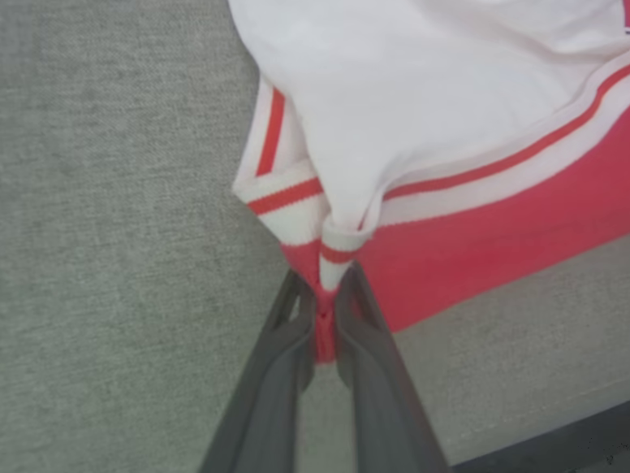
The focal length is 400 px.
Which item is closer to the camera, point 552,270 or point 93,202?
point 93,202

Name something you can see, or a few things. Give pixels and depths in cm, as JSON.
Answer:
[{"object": "white sleeve", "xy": [441, 65], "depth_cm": 13.9}]

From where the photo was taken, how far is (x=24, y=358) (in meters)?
0.120

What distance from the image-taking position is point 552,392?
0.151 meters

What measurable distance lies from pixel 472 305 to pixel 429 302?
20 mm

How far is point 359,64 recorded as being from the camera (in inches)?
5.28

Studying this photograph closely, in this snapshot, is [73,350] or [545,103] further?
[545,103]

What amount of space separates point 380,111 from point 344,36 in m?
0.030

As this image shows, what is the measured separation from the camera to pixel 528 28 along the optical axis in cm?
14.1

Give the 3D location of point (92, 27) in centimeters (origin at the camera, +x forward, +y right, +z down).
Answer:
(13.0, -7.1, -6.7)

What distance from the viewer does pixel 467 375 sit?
146 mm

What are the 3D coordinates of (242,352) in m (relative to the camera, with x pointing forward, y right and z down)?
(0.130, -0.023, 0.037)

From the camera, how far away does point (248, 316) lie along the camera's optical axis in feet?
0.425

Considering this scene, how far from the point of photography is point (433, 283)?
0.450 ft

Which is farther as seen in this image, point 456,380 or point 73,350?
point 456,380

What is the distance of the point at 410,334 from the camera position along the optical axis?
0.463 feet

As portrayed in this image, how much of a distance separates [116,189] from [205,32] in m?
0.059

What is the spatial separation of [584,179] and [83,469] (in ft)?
0.647
